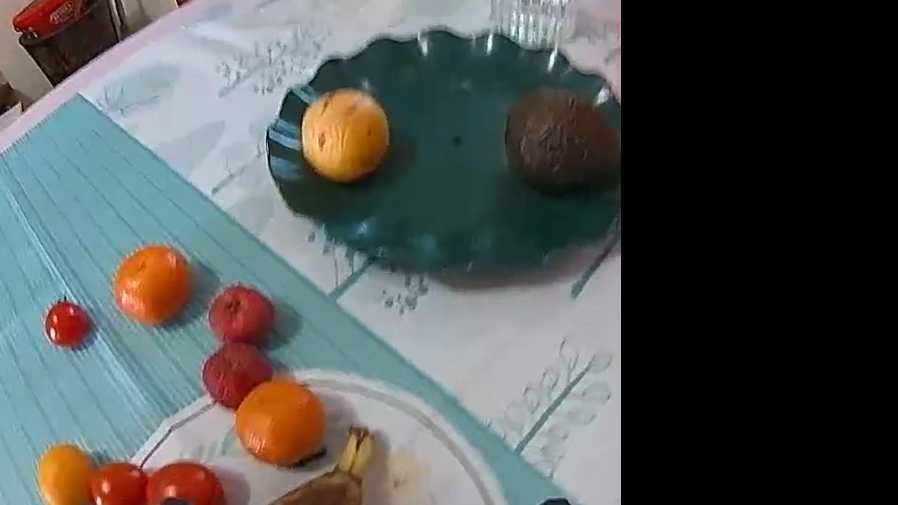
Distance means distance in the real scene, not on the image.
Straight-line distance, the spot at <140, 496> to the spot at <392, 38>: 36.5cm.
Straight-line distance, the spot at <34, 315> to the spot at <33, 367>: 4.3cm.
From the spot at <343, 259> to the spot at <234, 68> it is 25.5cm.
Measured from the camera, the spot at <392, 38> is 41.2cm away.
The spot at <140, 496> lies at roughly 23.3cm from the camera.
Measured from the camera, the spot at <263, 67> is 46.8cm away.
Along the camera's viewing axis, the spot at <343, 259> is 31.4cm out.
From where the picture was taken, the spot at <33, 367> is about 31.7cm away.
